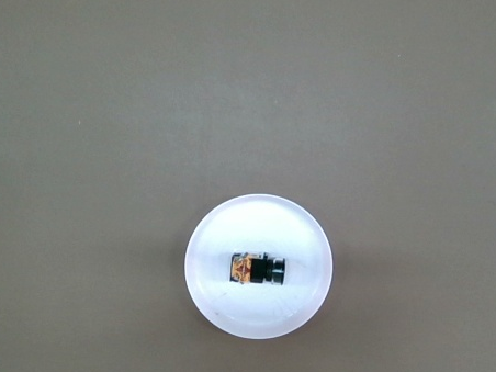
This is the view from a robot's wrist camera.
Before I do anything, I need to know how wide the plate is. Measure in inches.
7.3
